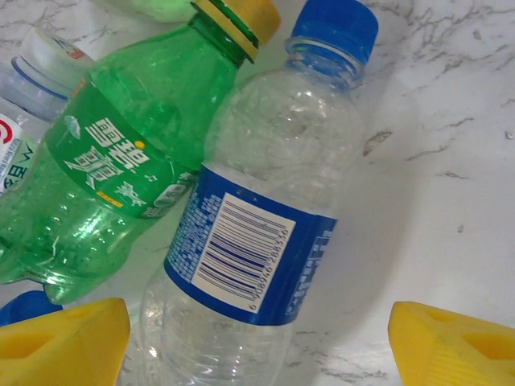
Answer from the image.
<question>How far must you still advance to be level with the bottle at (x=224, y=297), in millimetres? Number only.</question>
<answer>9</answer>
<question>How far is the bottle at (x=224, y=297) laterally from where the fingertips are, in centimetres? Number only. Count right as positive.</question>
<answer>-1.1</answer>
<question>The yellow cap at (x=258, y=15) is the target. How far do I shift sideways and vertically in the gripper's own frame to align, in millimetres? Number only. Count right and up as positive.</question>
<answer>(-1, 83)</answer>
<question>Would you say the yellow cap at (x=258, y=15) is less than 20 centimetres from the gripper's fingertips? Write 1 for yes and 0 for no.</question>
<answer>1</answer>
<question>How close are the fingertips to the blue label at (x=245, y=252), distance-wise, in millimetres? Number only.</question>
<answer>20</answer>
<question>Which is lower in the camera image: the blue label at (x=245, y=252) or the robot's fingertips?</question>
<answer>the robot's fingertips</answer>
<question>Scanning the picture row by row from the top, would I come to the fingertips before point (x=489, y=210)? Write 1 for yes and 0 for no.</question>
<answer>0</answer>
